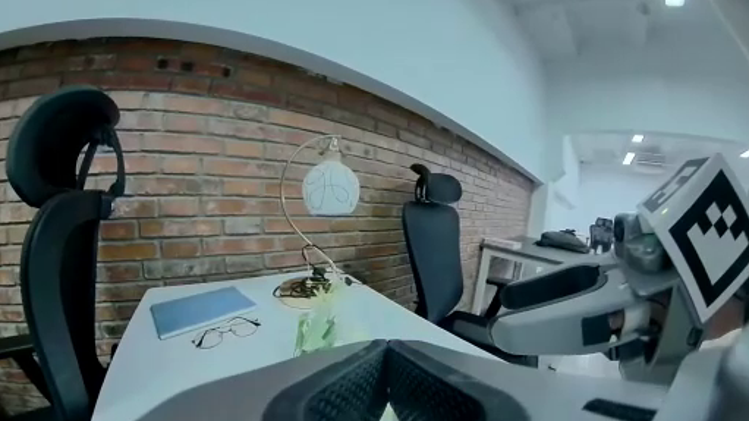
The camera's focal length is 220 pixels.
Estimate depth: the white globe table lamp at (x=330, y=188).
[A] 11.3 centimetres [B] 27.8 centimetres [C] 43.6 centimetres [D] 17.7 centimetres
C

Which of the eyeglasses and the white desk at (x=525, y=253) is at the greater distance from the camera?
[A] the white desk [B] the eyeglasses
A

